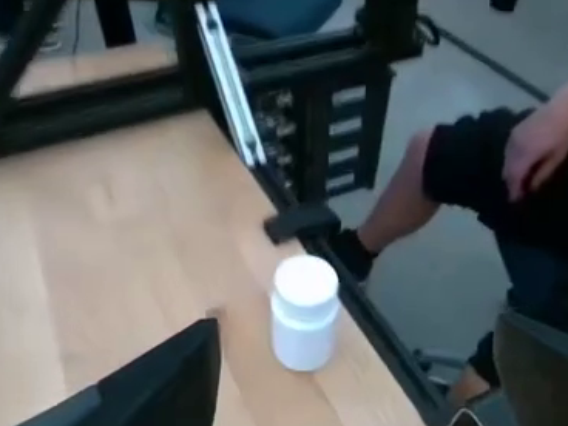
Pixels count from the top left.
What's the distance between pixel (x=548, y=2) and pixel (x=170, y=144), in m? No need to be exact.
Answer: about 2.94m
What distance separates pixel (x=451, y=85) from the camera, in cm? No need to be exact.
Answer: about 204cm
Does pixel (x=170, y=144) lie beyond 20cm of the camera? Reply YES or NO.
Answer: YES
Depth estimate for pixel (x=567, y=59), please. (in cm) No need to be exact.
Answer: about 227cm
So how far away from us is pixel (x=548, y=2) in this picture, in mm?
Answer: about 2746mm
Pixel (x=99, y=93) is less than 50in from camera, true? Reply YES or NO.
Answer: YES
